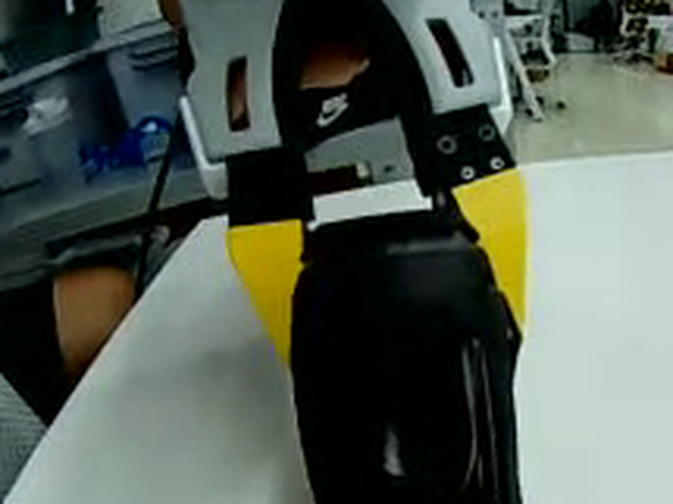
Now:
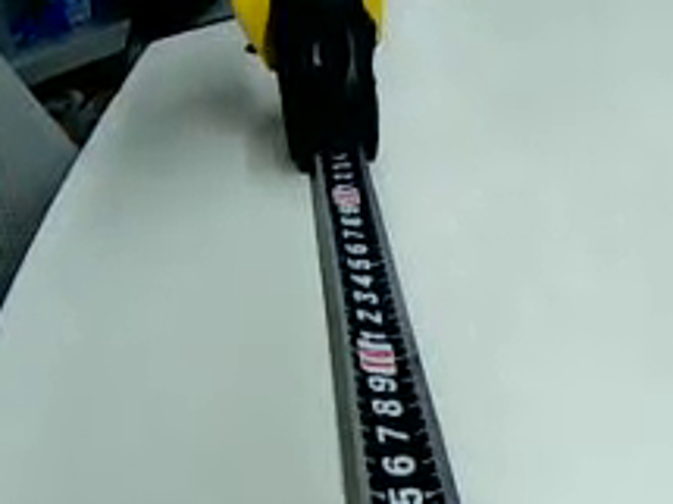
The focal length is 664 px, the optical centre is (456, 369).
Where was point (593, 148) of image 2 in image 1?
out of view
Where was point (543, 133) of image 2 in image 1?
out of view
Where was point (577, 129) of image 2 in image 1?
out of view
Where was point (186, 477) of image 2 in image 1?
out of view
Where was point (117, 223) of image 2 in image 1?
out of view
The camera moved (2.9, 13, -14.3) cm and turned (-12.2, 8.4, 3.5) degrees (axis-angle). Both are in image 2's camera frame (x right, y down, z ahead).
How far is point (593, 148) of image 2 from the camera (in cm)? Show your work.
In image 1: out of view, so can't triangulate
Depth by eye ≈ 29.6 cm
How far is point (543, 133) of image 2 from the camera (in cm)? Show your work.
In image 1: out of view, so can't triangulate
Depth by eye ≈ 31.1 cm
